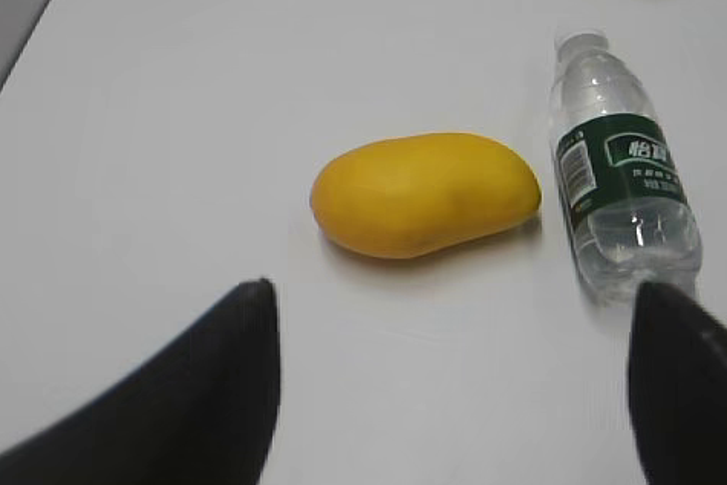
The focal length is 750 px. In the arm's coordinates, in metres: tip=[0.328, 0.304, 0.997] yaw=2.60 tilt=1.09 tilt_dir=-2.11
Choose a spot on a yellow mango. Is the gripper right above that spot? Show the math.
Yellow mango: pixel (421, 193)
Spot straight below the gripper: below the picture
Gap right in the picture ≈ -0.013 m
Gap up in the picture ≈ 0.169 m
Picture right, in the arm's axes = (cos(yaw), sin(yaw)) = (cos(2.60), sin(2.60)) = (-0.857, 0.516)
Picture up, in the arm's axes = (-sin(yaw), cos(yaw)) = (-0.516, -0.857)
Move = gap right × picture right + gap up × picture up = -0.013 × (-0.857, 0.516) + 0.169 × (-0.516, -0.857) = (-0.076, -0.152) m
New position = tip + move = (0.328, 0.304) + (-0.076, -0.152) = (0.252, 0.152) m
Length of the move = √((-0.076)² + (-0.152)²) = 0.170 m
Lined up (within 0.02 m)? 0.170 ≥ 0.02, so no
